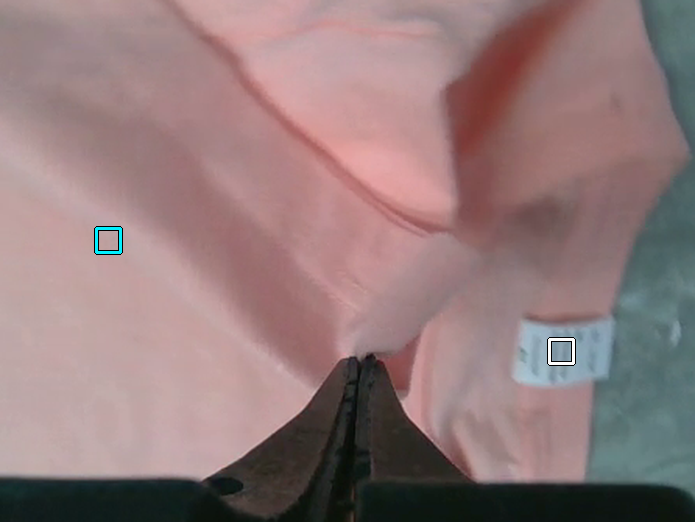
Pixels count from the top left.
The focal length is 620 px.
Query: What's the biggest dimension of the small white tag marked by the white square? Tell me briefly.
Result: I'd put the small white tag marked by the white square at 0.03 meters.
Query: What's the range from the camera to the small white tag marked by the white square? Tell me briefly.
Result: Roughly 0.22 meters.
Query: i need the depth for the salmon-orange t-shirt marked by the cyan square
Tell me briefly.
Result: Roughly 0.23 meters from the viewpoint.
